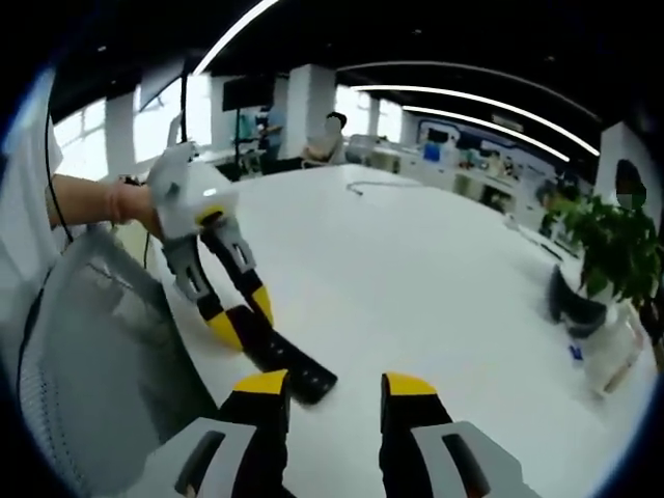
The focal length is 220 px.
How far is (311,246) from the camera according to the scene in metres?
0.41

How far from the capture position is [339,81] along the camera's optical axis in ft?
12.02

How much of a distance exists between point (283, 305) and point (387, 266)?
18.7cm

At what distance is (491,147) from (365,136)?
135.78 inches

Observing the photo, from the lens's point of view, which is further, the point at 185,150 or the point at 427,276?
the point at 427,276

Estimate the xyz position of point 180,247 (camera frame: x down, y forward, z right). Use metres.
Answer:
(-0.020, 0.178, -0.151)

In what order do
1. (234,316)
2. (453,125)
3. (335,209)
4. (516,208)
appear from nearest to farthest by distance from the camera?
(234,316) → (335,209) → (516,208) → (453,125)

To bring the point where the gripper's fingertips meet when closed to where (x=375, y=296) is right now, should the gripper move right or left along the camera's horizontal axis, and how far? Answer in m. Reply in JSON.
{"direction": "right", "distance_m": 0.048}

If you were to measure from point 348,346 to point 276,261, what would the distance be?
193 mm

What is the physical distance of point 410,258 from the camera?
1.292 feet

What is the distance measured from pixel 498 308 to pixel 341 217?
40.4 cm

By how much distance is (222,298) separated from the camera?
0.28 m

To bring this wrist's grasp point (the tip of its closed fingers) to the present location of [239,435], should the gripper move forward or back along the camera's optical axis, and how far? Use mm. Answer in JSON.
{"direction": "back", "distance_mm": 79}

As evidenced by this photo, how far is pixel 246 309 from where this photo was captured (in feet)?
0.82

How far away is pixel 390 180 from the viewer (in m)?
1.00

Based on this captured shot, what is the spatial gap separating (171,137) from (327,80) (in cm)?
385.5

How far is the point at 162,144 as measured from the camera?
2.00 m

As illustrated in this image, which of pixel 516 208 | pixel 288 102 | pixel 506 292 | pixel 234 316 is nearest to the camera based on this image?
pixel 234 316

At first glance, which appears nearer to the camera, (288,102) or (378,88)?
(288,102)

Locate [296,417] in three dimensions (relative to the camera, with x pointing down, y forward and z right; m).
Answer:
(0.134, 0.162, -0.033)

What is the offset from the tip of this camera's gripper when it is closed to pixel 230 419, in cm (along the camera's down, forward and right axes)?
(-0.1, -6.9, -4.8)

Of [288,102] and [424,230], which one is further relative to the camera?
[288,102]

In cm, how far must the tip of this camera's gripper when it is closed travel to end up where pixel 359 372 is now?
9.5

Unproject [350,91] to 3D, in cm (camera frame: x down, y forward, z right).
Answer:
(-419.4, 398.2, 40.9)

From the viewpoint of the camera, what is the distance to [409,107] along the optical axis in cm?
424.3

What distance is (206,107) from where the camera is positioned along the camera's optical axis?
254.9cm

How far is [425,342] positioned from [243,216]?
1.611 feet
